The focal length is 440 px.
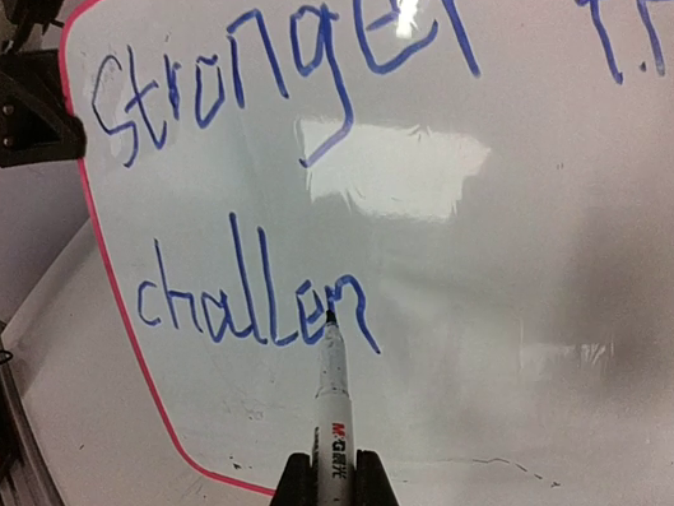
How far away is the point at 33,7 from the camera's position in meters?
0.189

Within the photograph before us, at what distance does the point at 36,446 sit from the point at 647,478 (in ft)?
1.732

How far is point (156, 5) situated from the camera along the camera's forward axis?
16.6cm

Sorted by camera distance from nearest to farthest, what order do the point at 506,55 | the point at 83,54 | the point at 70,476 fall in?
the point at 506,55, the point at 83,54, the point at 70,476

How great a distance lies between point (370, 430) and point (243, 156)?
13.5 cm

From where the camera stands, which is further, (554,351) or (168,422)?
(168,422)

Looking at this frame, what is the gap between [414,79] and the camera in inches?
5.40

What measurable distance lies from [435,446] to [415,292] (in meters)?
0.077

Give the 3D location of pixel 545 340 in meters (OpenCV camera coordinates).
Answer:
(0.077, 0.033, 0.148)

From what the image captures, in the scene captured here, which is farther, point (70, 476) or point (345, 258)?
point (70, 476)

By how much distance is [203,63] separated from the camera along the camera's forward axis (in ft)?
0.545

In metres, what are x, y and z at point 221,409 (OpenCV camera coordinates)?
(-0.066, 0.089, 0.234)

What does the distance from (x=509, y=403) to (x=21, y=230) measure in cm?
66.7

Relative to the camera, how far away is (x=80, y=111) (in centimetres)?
20.5

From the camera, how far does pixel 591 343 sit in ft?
0.463

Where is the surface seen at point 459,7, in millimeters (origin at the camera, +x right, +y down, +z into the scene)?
(40, -79, 123)

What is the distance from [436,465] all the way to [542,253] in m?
0.113

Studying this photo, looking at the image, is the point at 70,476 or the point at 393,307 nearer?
the point at 393,307

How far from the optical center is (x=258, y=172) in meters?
0.173

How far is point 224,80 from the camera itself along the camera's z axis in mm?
165

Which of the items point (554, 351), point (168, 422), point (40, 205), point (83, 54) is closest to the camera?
point (554, 351)

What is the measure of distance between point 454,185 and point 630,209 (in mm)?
61

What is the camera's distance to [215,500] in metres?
0.274
